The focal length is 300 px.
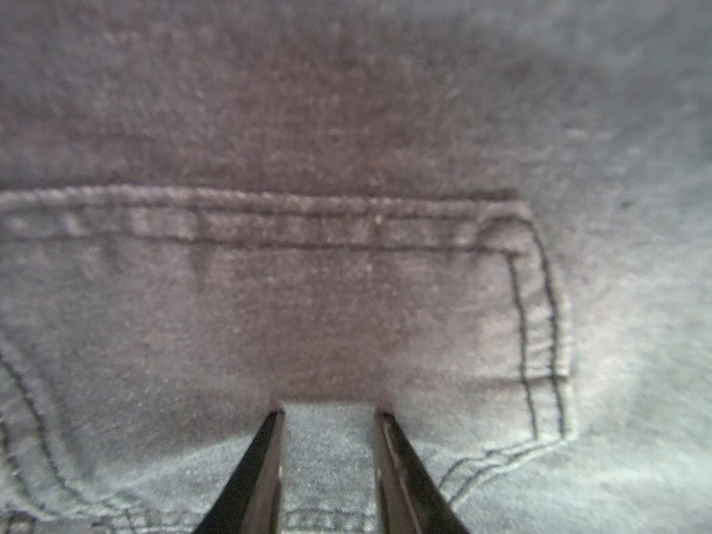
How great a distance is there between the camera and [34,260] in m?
0.064

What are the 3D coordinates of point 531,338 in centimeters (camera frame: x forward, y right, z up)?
(8.2, 4.5, -1.7)

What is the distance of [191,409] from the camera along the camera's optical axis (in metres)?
0.090

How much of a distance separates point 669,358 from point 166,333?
0.133 metres

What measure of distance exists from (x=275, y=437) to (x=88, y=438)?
69 mm

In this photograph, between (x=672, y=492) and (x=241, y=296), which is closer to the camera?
(x=241, y=296)

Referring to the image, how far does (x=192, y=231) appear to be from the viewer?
66 mm

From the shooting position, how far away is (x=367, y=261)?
7.1 centimetres

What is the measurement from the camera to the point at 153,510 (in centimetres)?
11.6

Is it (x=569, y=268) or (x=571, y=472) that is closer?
(x=569, y=268)

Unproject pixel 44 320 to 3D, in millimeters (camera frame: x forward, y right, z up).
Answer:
(72, -83, -13)

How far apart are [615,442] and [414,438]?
0.196ft

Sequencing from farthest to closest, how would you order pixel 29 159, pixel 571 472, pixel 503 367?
pixel 571 472 → pixel 503 367 → pixel 29 159

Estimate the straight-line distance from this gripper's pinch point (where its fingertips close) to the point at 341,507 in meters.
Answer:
0.045

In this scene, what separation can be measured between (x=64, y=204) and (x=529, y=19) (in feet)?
0.328

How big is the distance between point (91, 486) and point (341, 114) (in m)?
0.152

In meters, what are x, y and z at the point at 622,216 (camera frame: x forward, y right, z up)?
(0.070, 0.057, 0.010)

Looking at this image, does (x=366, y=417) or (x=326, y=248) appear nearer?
(x=326, y=248)

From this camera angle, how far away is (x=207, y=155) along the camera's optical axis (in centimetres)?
6.1

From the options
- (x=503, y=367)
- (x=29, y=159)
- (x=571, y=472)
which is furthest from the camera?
(x=571, y=472)

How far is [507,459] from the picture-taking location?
0.339 feet

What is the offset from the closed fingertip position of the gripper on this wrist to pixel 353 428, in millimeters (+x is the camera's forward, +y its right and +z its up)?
(1, 8, 1)

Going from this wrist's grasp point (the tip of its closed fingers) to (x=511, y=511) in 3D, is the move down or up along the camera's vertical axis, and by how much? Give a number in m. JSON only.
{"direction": "down", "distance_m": 0.039}

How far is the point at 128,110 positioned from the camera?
56mm

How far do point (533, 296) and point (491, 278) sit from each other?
0.012 metres

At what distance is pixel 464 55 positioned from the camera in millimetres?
58

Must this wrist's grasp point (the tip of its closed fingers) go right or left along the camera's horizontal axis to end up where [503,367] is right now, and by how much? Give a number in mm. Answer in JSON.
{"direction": "right", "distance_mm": 49}
